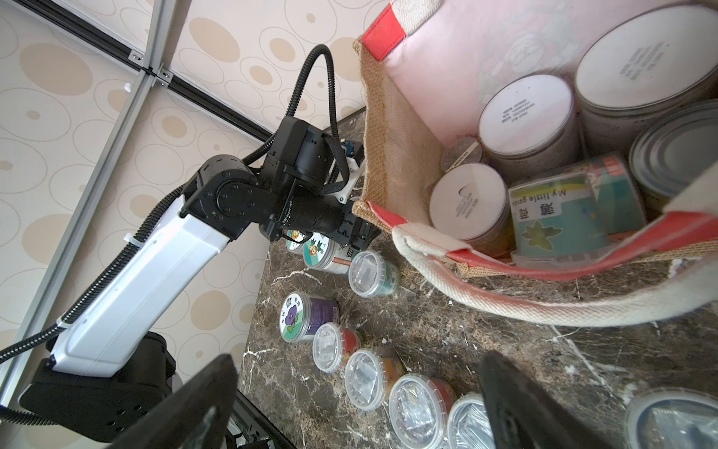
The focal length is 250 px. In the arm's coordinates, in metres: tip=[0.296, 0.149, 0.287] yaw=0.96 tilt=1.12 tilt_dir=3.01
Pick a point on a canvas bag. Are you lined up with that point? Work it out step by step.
Canvas bag: pixel (392, 156)
Where the gripper would land if it went straight down: (534, 361)
Error right in the picture ≈ -0.026 m
Error up in the picture ≈ 0.152 m
Picture right, in the arm's axes = (cos(yaw), sin(yaw)) = (cos(0.96), sin(0.96)) = (0.574, 0.819)
Picture up, in the arm's axes = (-sin(yaw), cos(yaw)) = (-0.819, 0.574)
Move = error right × picture right + error up × picture up = -0.026 × (0.574, 0.819) + 0.152 × (-0.819, 0.574) = (-0.139, 0.066) m
Target = tip + move = (0.296, 0.149) + (-0.139, 0.066) = (0.157, 0.215) m
Length of the move = √((-0.139)² + 0.066²) = 0.154 m
Lined up (within 0.02 m)? 0.154 ≥ 0.02, so no
